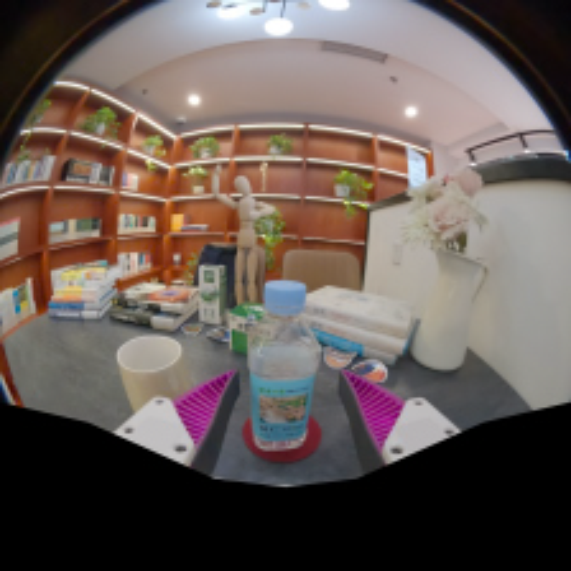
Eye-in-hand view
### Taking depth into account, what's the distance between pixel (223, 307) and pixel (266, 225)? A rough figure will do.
approx. 1.8 metres

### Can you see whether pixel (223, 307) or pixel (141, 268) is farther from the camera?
pixel (141, 268)

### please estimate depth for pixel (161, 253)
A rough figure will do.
approx. 2.4 metres

